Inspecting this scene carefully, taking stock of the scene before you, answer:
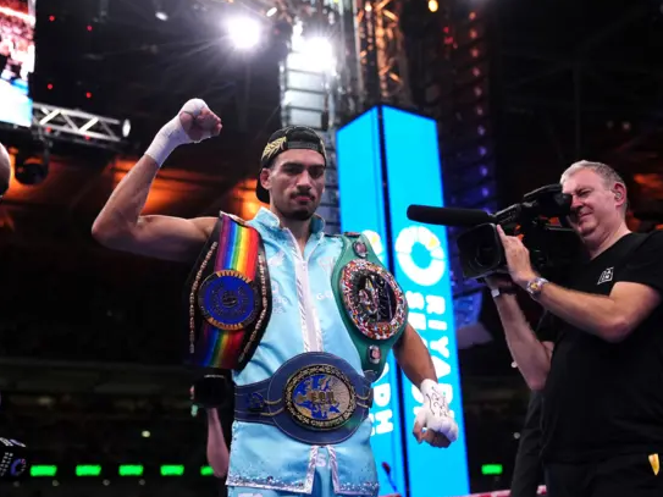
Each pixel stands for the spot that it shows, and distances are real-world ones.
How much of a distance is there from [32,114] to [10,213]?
502 centimetres

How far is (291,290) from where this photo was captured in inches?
85.9

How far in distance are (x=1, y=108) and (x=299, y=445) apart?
638 cm

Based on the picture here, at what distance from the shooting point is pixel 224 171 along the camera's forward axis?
11540mm

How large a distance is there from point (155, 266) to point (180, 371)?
1928 mm

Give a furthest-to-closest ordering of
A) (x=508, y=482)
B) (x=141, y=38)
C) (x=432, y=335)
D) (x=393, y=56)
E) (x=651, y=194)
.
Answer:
1. (x=508, y=482)
2. (x=651, y=194)
3. (x=141, y=38)
4. (x=393, y=56)
5. (x=432, y=335)

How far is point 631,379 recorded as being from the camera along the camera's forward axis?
7.72ft

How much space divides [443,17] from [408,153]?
2065 millimetres

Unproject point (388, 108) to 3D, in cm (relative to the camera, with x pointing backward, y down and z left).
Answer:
(-683, -121, -49)

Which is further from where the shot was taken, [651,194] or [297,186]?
[651,194]

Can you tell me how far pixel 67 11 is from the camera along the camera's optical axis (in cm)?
841

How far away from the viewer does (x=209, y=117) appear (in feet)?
7.24

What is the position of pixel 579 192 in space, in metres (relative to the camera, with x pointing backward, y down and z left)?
(-2.62, -0.18, -0.81)

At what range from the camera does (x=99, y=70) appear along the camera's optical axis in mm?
9591

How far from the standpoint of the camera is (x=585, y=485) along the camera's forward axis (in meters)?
2.35

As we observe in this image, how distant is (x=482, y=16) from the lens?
781 centimetres

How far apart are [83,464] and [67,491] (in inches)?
24.1

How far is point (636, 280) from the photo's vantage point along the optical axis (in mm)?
2401

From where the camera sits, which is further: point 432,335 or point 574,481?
point 432,335

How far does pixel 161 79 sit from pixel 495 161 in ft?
17.8

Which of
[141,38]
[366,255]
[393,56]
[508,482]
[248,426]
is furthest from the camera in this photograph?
[508,482]

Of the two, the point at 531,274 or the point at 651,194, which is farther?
the point at 651,194

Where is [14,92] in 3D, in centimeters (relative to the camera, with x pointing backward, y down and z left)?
(-738, -147, 299)
